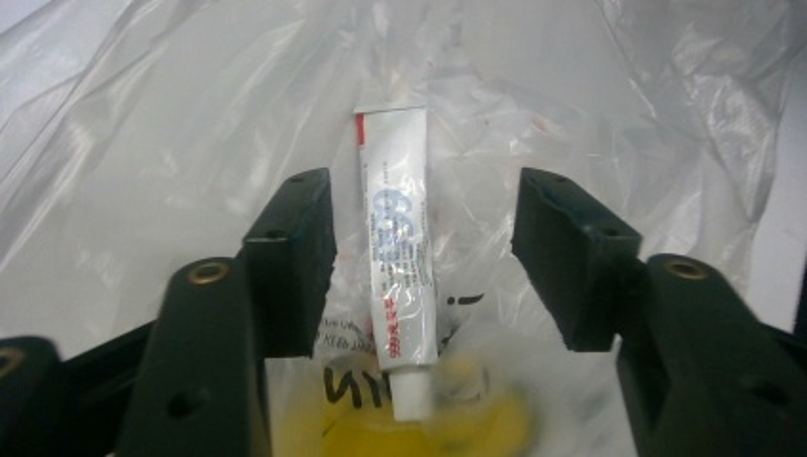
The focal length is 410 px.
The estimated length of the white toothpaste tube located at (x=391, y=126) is 0.130 metres.
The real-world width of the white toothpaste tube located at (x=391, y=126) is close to 0.023 metres.
